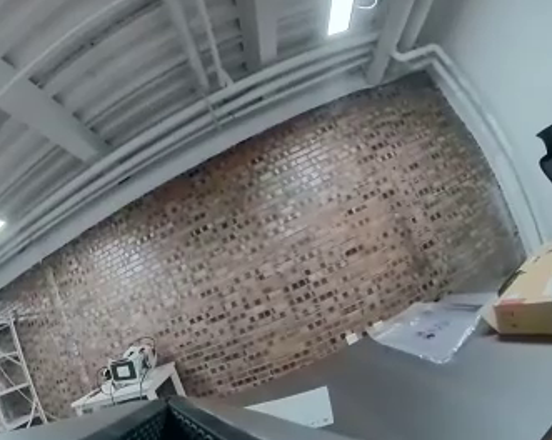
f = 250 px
Question: How far away does the spot at pixel (x=276, y=175) sit from the point where this was shot? Tell me briefly.
Answer: The spot at pixel (x=276, y=175) is at a depth of 2.38 m.

Question: How far away does the spot at pixel (x=292, y=190) sit from the point where this was shot? Tell me briefly.
Answer: The spot at pixel (x=292, y=190) is at a depth of 2.34 m.

Question: How far away does the spot at pixel (x=180, y=272) sit from the point where this was shot? Tell me briefly.
Answer: The spot at pixel (x=180, y=272) is at a depth of 2.08 m.

Question: How far away does the spot at pixel (x=52, y=69) sit from the point where this was shot? Tell me briefly.
Answer: The spot at pixel (x=52, y=69) is at a depth of 1.25 m.

Question: How far away does the spot at pixel (x=235, y=387) sit from the point where this was shot? Tell me briefly.
Answer: The spot at pixel (x=235, y=387) is at a depth of 1.86 m.

